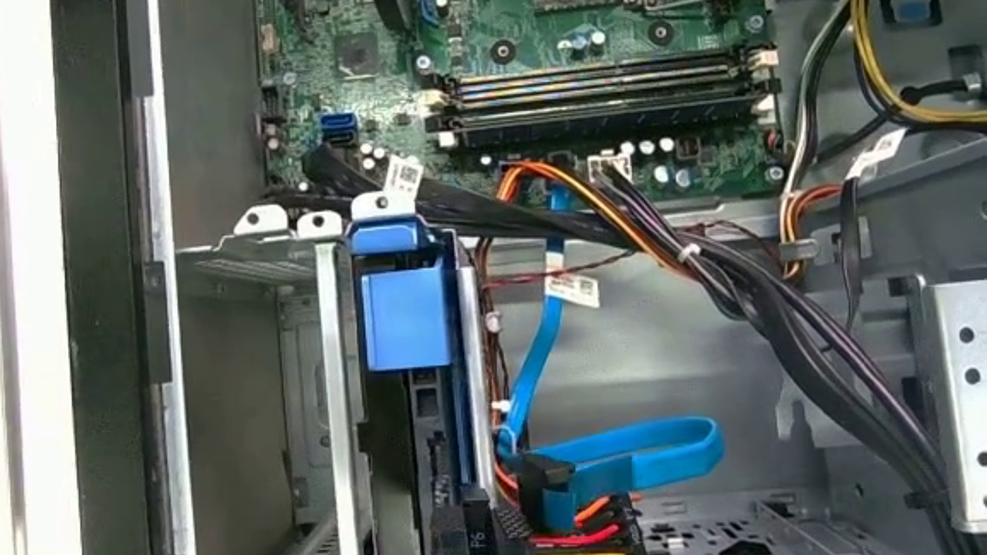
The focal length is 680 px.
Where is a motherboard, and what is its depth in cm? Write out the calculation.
Pixel: (468, 17)
Opposite edges: (258, 29), (770, 29)
Size in the image = 770 - 258 = 512 px
True size ≈ 24.7 cm
Depth = focal length × true size / size in the image = 680 × 24.7 / 512 = 32.8 cm
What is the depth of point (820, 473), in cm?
31.9
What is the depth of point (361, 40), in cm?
33.4
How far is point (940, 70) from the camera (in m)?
0.320
